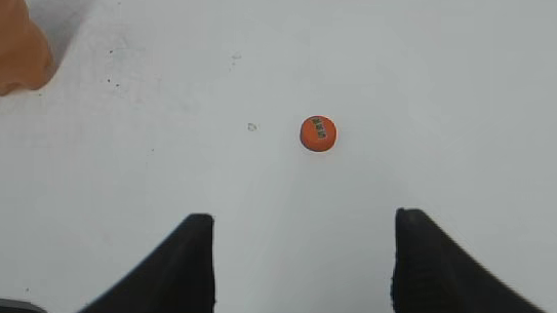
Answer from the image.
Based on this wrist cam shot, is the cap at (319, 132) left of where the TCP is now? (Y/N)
N
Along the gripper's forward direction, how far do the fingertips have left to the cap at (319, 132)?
10.6 inches
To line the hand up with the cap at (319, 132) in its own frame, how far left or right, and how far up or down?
right 0.6 inches; down 3.3 inches
